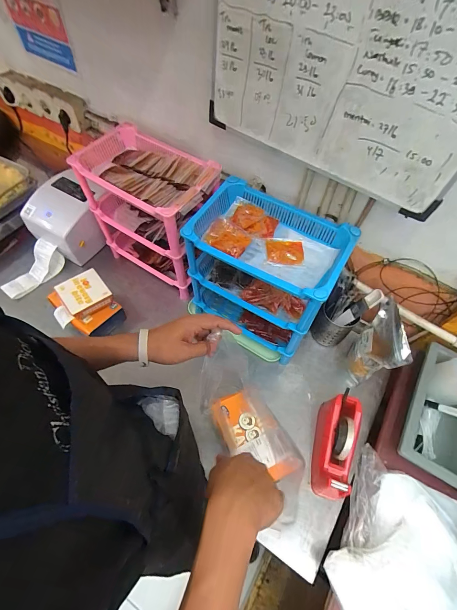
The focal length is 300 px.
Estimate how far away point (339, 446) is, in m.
0.62
